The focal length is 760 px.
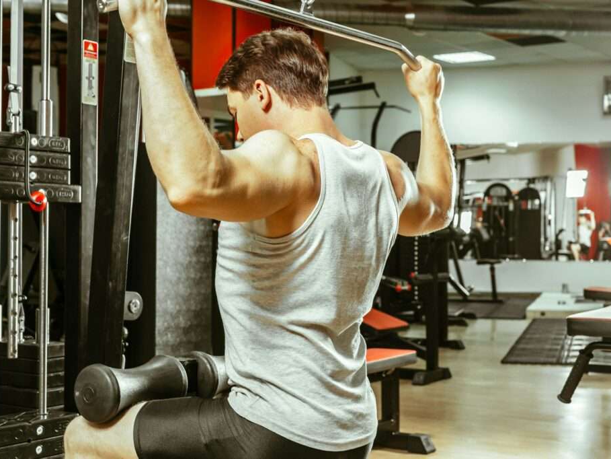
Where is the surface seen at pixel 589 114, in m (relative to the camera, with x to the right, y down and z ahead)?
(4.01, -1.62, 10.76)

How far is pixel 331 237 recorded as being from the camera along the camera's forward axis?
4.12 feet

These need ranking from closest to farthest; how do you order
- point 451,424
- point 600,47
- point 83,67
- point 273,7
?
point 273,7, point 83,67, point 451,424, point 600,47

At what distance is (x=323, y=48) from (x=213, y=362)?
27.1ft

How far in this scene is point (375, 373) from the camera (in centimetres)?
335

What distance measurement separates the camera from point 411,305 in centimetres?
795

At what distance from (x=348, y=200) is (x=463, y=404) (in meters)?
3.29

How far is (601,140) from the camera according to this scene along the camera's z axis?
10655 mm

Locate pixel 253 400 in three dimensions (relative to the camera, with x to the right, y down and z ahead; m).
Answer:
(-0.09, 0.29, 1.28)

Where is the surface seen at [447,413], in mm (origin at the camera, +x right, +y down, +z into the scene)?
(760, 981, 4069)

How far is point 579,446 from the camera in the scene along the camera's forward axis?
3.42 m

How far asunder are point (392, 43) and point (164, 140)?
0.71 metres

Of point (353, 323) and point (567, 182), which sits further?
point (567, 182)

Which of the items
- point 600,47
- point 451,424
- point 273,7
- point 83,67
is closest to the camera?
point 273,7

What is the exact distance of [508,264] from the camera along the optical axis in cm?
1124

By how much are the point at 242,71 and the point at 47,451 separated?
4.47 feet

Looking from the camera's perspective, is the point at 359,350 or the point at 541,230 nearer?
the point at 359,350

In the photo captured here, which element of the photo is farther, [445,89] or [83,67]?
[445,89]

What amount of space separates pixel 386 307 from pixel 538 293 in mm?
4418

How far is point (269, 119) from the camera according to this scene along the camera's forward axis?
1369 mm

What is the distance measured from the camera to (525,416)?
4.01 meters

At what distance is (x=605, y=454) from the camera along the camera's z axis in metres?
3.30

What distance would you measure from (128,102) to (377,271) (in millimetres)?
959
